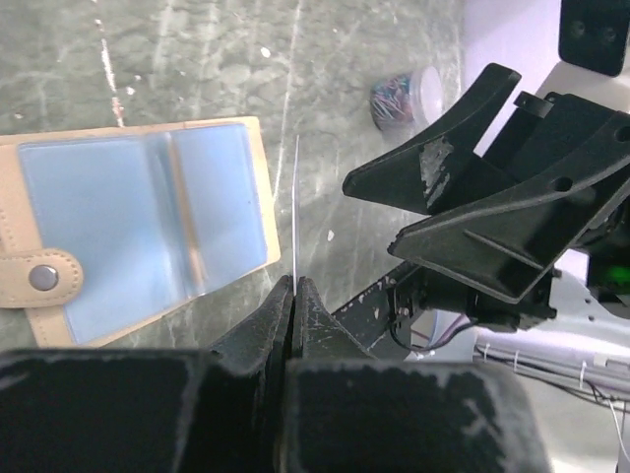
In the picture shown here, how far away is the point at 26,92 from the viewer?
0.540 feet

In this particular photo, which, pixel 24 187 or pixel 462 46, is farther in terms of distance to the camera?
pixel 462 46

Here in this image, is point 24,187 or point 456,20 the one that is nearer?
point 24,187

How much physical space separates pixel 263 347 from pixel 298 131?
25.1 centimetres

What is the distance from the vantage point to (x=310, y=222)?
328mm

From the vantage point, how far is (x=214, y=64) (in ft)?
0.789

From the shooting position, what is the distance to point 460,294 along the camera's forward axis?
18.71 inches

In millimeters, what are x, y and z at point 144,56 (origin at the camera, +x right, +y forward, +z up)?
(-91, 205, 98)

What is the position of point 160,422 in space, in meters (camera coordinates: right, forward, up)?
(-0.012, 0.029, -0.014)

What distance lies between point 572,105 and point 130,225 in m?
0.241

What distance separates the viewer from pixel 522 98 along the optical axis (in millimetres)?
231

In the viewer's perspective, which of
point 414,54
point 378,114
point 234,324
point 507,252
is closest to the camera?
point 507,252

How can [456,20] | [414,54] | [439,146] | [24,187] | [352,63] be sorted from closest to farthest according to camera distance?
1. [24,187]
2. [439,146]
3. [352,63]
4. [414,54]
5. [456,20]

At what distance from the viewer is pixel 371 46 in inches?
15.37

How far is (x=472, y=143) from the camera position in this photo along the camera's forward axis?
0.237 m

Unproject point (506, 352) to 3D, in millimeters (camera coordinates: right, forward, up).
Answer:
(384, 763, -226)

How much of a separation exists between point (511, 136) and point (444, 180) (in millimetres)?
47

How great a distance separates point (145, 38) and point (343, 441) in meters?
0.233

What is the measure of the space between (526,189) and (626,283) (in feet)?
0.564

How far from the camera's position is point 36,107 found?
6.62 inches

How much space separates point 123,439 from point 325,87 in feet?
1.110

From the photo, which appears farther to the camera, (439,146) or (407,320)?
(407,320)

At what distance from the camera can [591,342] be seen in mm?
714
